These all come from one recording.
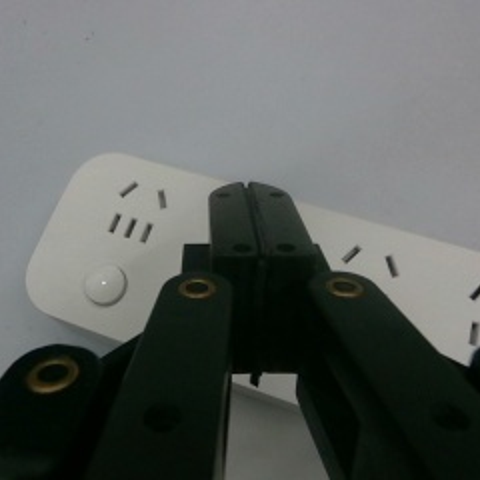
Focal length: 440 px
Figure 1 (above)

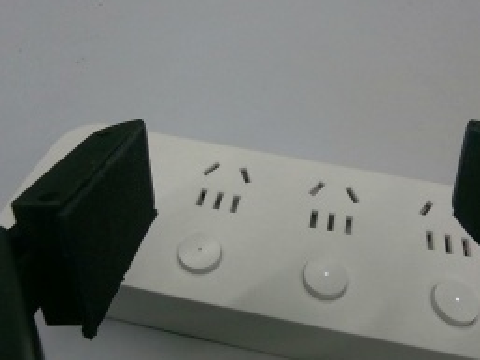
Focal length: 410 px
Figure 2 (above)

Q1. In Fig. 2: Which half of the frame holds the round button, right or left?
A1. right

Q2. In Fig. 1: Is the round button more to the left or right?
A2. left

